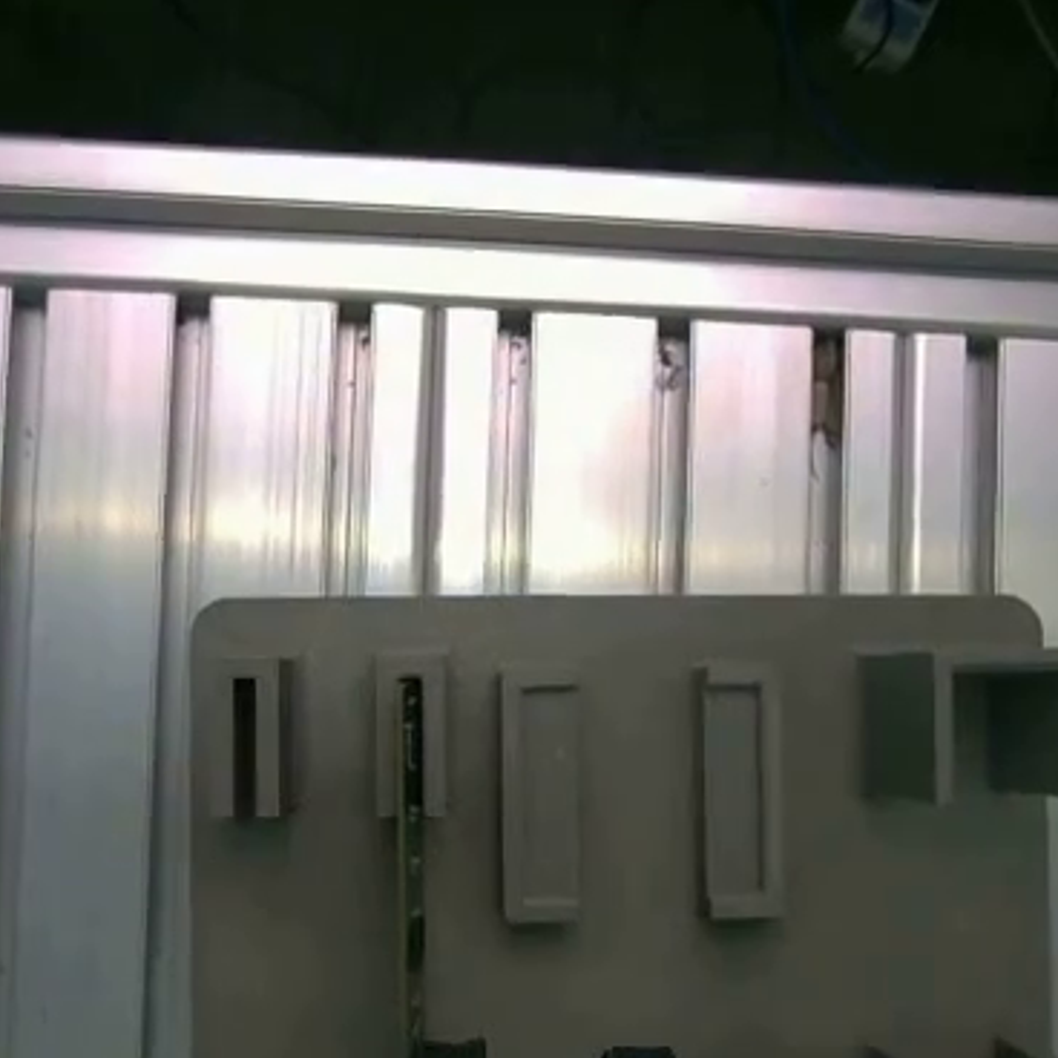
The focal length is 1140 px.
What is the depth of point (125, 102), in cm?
107.1
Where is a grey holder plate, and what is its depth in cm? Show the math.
Location: (668, 863)
Edges: (194, 958), (1047, 958)
Apparent size = 1047 - 194 = 853 px
Actual size: about 20.5 cm
Depth = focal length * actual size / apparent size = 1140 * 20.5 / 853 = 27.4 cm
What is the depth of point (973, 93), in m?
1.118
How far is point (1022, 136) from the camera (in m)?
1.121
